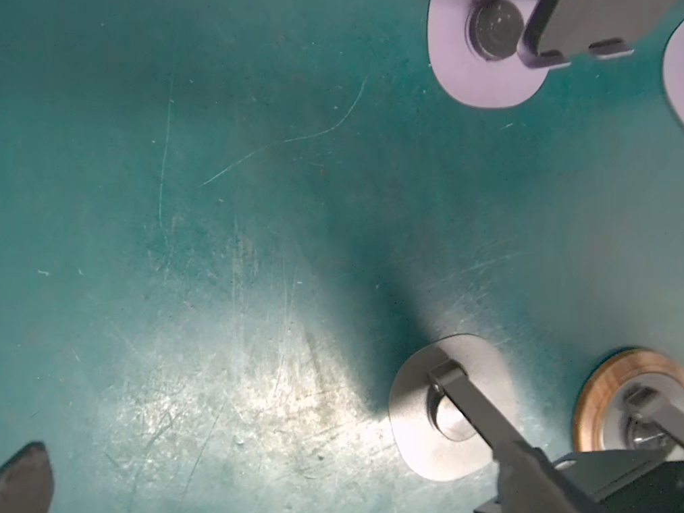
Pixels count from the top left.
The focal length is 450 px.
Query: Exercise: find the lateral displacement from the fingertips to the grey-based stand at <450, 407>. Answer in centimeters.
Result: 10.4 cm right
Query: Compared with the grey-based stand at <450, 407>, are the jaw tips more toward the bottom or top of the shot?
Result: bottom
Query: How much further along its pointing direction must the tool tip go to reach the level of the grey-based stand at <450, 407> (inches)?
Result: 5.1 in
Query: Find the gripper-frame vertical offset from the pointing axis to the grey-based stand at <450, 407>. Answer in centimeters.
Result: 12.6 cm down
